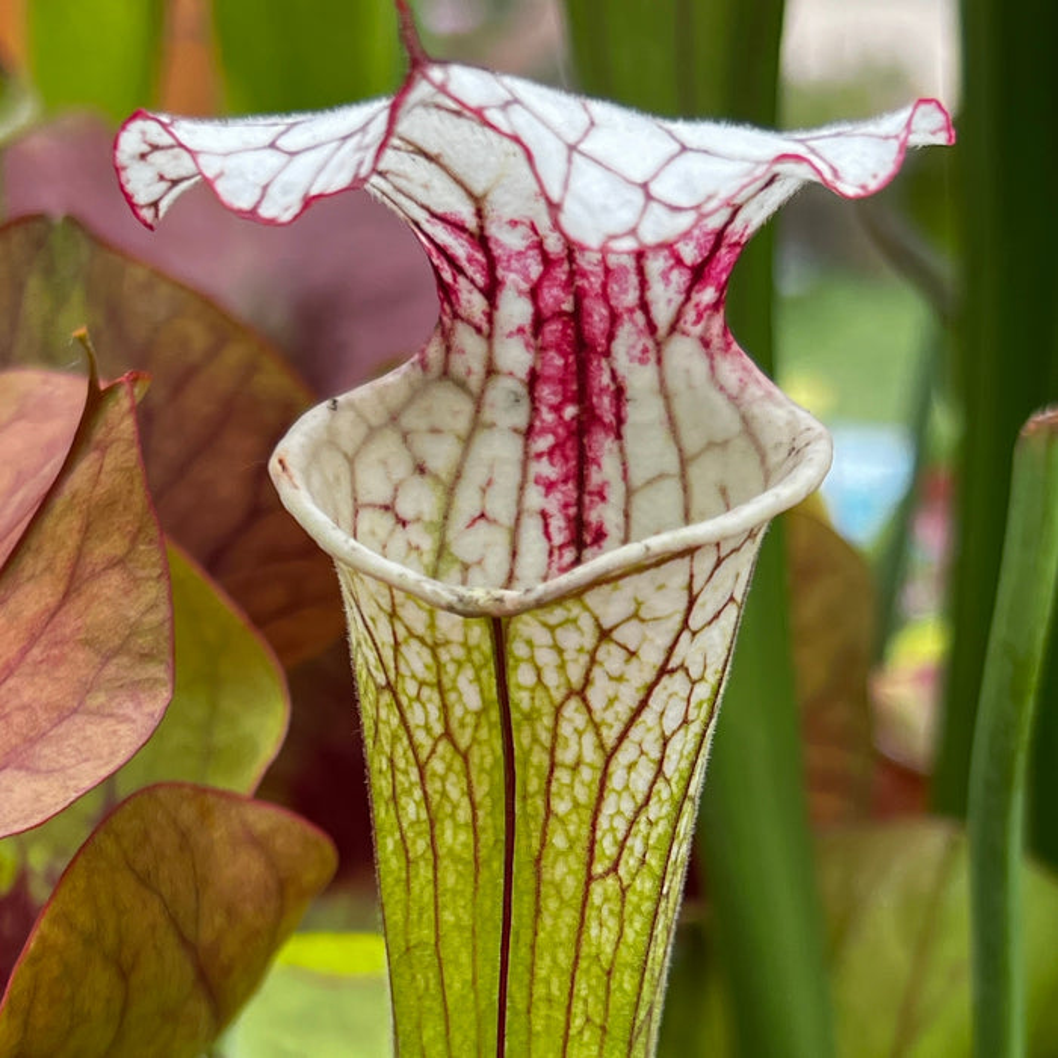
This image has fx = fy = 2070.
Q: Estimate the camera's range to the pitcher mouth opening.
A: Roughly 18.1 cm
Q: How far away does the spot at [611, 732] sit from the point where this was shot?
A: Roughly 18.9 cm
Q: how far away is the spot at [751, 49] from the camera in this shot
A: Roughly 21.3 cm
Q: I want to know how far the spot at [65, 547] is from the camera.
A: Roughly 19.6 cm
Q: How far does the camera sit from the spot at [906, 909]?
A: Roughly 25.2 cm
